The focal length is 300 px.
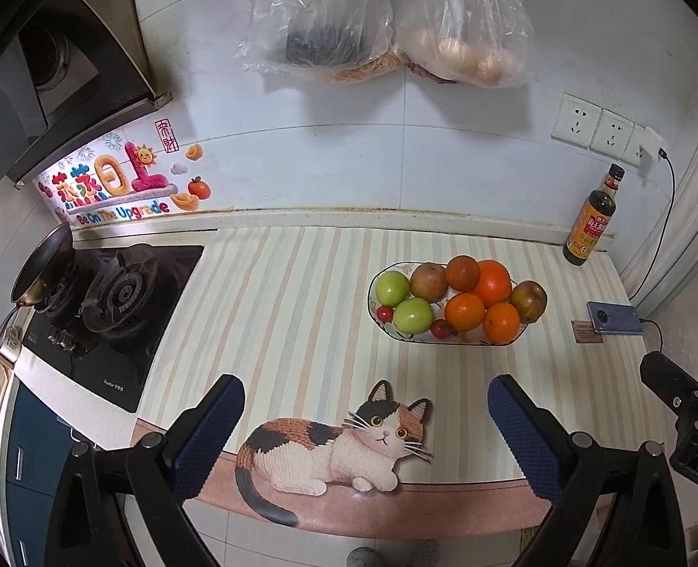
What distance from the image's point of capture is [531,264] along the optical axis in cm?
52.6

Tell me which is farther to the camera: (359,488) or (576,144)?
(576,144)

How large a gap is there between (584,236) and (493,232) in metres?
0.205

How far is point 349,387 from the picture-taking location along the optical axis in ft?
1.357

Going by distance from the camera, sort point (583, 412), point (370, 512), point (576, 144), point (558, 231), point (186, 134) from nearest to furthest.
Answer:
point (370, 512)
point (583, 412)
point (576, 144)
point (186, 134)
point (558, 231)

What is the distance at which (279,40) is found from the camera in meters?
0.240

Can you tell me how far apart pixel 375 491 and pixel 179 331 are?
0.434 meters

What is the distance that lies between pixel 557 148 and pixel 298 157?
0.475 m

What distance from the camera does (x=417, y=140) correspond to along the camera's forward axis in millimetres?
453

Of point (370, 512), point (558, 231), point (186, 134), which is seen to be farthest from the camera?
point (558, 231)

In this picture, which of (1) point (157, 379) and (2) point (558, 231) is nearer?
(1) point (157, 379)

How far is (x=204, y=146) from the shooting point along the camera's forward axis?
49.7cm

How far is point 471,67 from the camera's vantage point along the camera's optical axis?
0.829ft

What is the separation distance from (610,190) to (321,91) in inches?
21.64

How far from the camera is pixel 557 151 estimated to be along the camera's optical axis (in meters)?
0.397

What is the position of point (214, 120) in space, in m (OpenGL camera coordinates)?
(-0.252, 0.300, -0.449)

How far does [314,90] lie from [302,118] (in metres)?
0.057

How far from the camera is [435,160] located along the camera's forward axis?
47.8cm

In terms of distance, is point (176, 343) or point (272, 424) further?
point (176, 343)

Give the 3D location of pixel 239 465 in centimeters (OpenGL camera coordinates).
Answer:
(-16.0, -25.8, -34.6)

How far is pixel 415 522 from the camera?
0.932ft

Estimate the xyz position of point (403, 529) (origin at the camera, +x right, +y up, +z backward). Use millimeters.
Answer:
(65, -315, -279)

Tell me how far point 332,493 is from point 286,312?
0.302 metres
